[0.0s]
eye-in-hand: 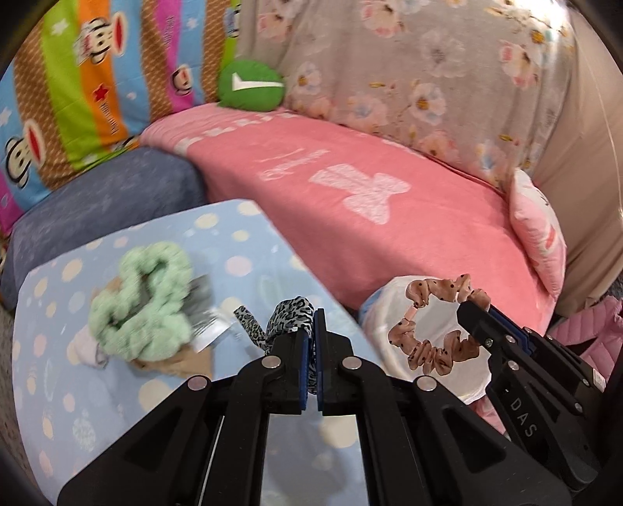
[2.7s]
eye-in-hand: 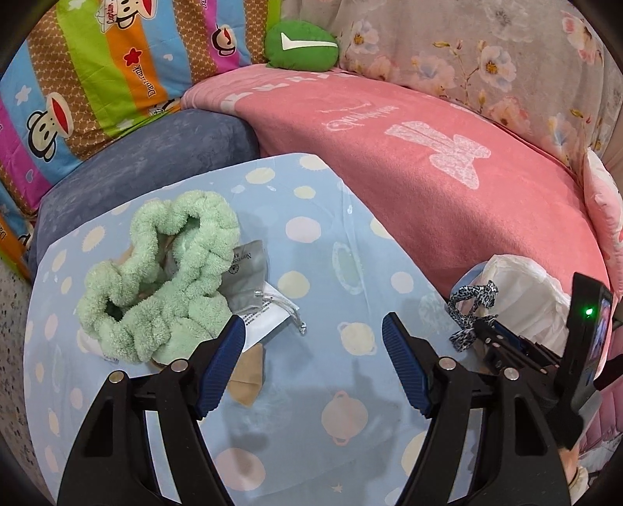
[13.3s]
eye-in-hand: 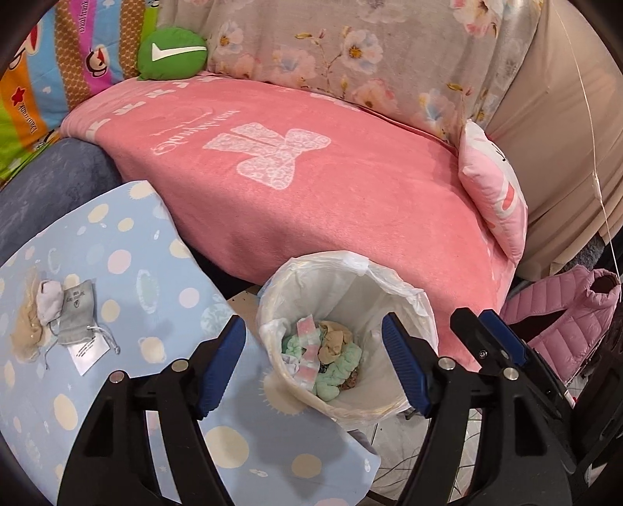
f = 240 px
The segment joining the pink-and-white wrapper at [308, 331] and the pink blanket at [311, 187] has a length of 27.9 cm.
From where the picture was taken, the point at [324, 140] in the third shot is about 55.2 cm away.
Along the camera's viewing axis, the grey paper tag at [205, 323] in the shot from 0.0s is 28.9 cm out.
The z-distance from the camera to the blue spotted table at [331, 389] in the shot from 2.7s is 19.3 cm.
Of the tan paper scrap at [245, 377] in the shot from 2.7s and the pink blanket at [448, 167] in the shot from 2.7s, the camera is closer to the tan paper scrap.
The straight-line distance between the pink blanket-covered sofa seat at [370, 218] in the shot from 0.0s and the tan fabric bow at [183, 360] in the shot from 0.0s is 43.0 cm.
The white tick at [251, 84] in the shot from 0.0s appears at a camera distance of 95.6 cm.
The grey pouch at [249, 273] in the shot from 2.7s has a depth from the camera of 25.0 cm.
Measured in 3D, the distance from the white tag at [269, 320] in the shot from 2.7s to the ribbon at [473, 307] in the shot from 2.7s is 23.5 cm.
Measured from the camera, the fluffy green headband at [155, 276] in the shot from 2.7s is 16.5 cm away.
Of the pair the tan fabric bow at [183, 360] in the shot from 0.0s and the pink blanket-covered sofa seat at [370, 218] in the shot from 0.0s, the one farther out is the pink blanket-covered sofa seat.
